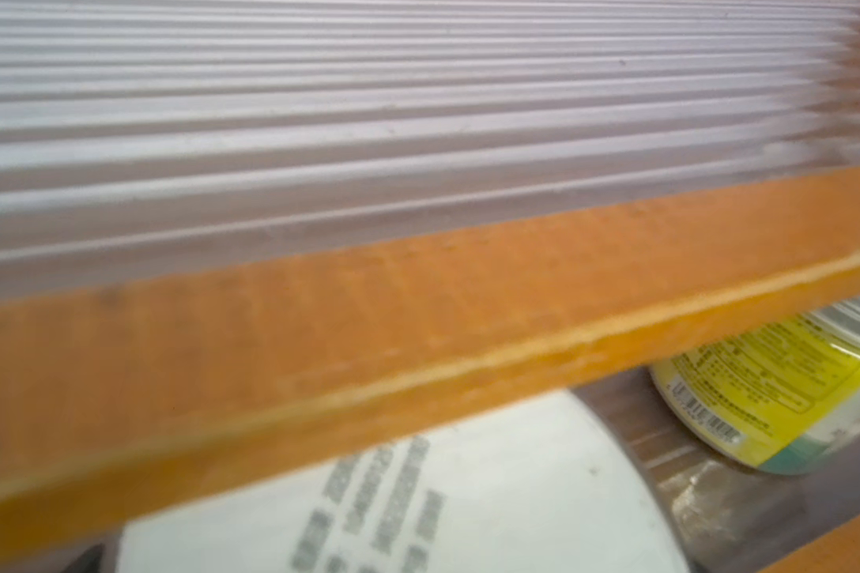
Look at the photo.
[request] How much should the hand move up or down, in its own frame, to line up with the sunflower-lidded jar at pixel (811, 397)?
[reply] It's 4.1 centimeters down in the gripper's frame.
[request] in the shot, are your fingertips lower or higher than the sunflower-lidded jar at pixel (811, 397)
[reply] In the shot, the fingertips appear lower than the sunflower-lidded jar at pixel (811, 397).
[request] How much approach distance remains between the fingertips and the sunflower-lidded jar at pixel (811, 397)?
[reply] Looks like 8.4 centimeters.
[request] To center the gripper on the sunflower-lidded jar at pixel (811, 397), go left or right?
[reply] Hmm, right.
